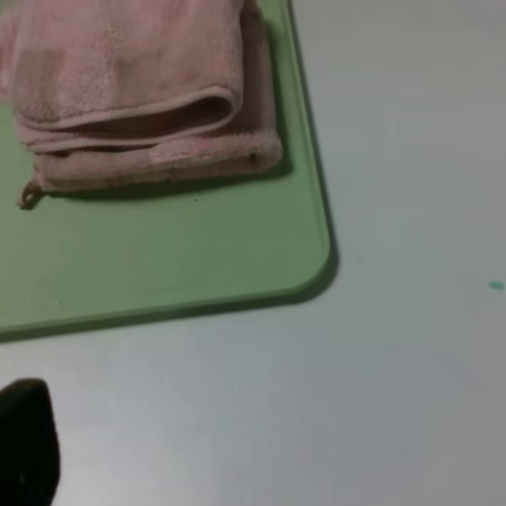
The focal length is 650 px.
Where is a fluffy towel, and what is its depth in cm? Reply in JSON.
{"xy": [127, 91], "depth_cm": 42.1}
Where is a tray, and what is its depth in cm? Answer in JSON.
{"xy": [84, 262], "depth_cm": 42.6}
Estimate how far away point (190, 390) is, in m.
0.379
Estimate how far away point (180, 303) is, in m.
0.403
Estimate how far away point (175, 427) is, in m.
0.368
